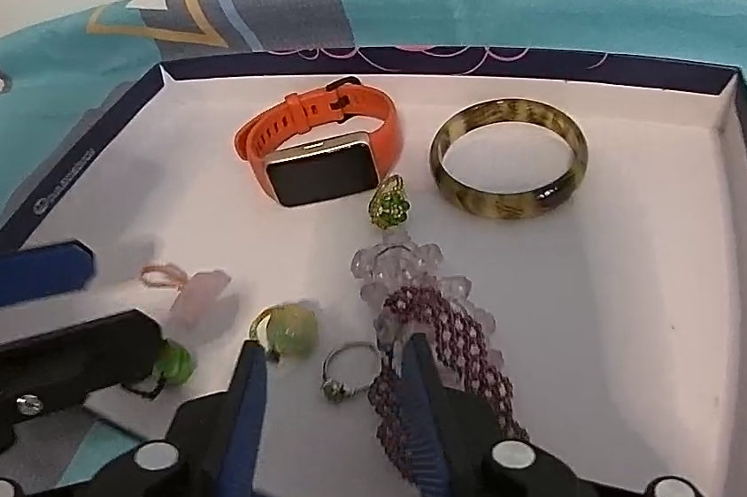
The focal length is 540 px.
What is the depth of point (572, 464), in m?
0.122
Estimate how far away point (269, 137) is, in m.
0.242
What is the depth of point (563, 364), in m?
0.142
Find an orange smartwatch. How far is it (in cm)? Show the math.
Pixel: (349, 164)
Edges: (251, 165), (399, 122)
Size in pixels = sqrt((399 - 251)**2 + (165 - 122)**2) = 154 px
Physical size ~ 6.1 cm
Distance from the camera = focal length * physical size / size in pixels = 540 * 6.1 / 154 = 21.4 cm
